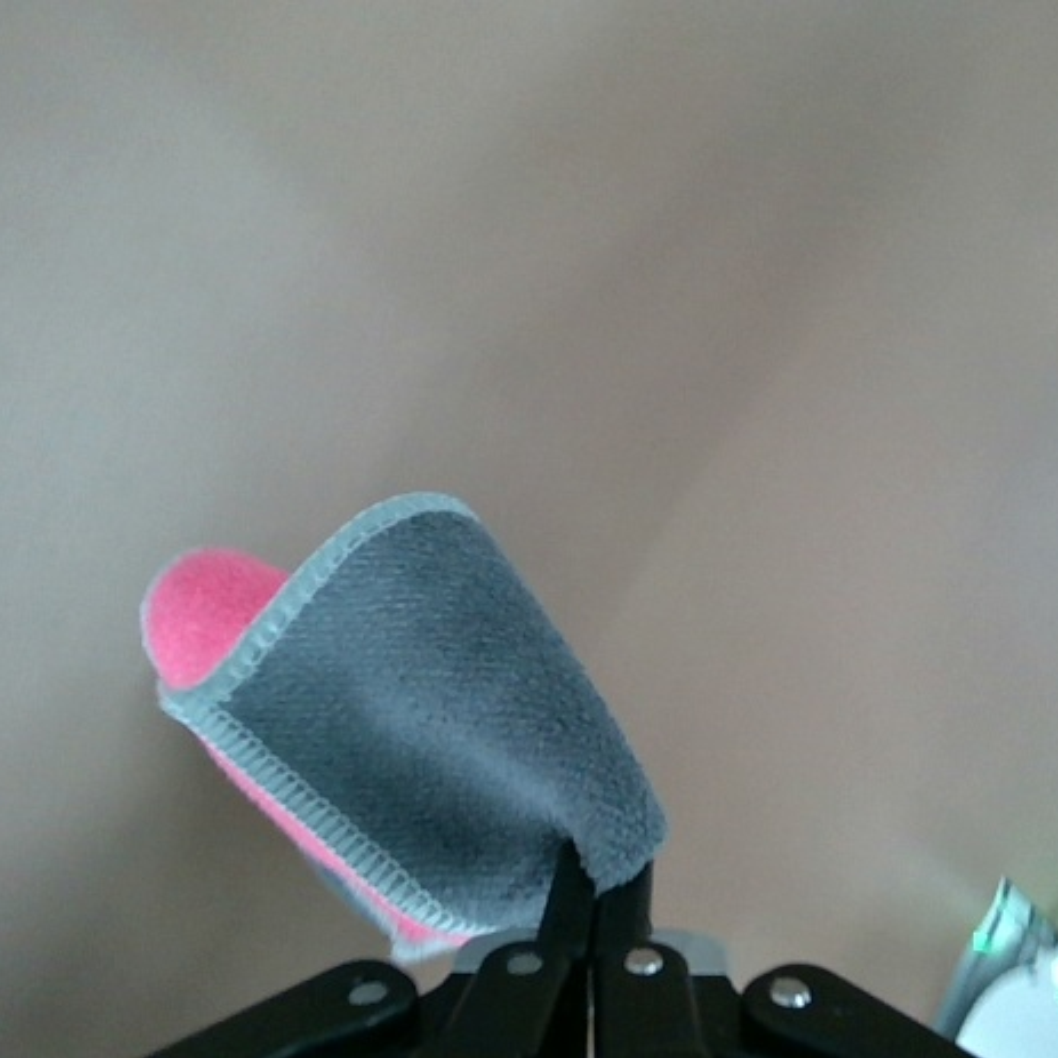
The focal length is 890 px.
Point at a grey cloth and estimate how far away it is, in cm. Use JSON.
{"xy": [403, 702], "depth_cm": 15.9}
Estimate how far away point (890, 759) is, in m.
0.57
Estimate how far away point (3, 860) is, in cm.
33.0
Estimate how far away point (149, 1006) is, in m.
0.35
